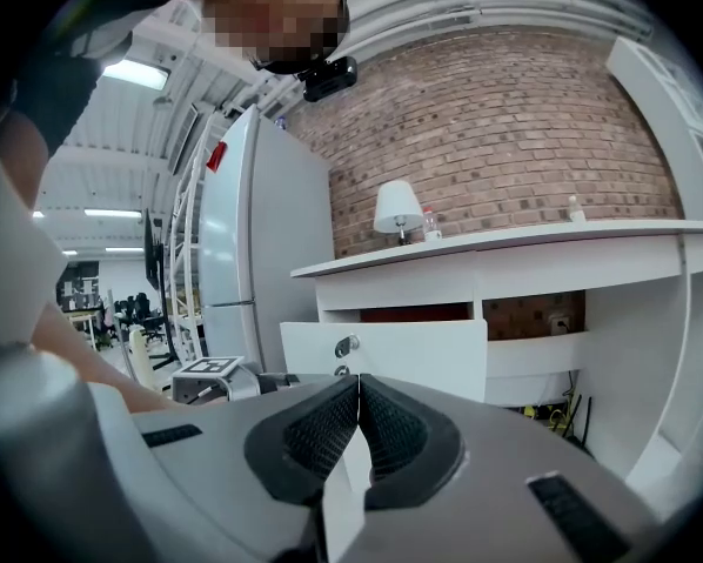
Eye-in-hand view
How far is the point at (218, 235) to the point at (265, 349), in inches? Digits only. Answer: 18.2
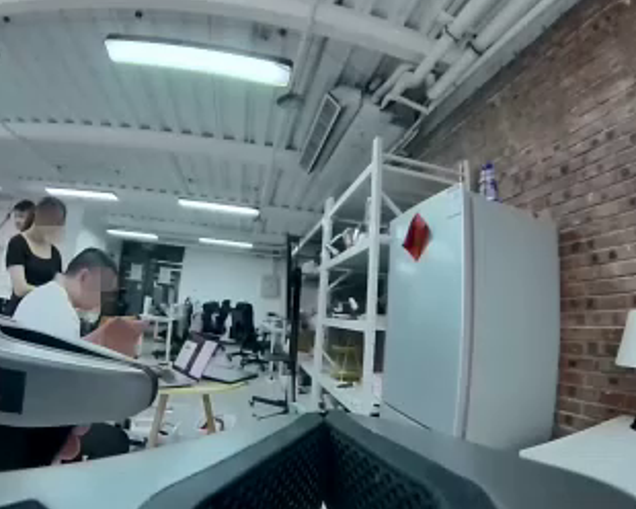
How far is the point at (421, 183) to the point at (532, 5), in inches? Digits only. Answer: 43.2
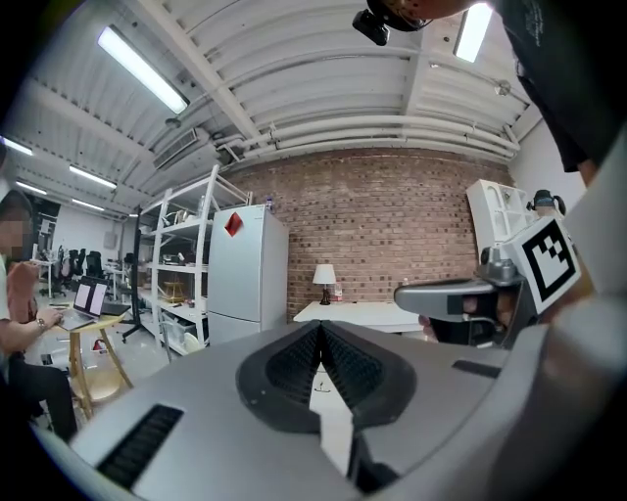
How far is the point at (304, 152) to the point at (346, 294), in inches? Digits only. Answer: 70.3
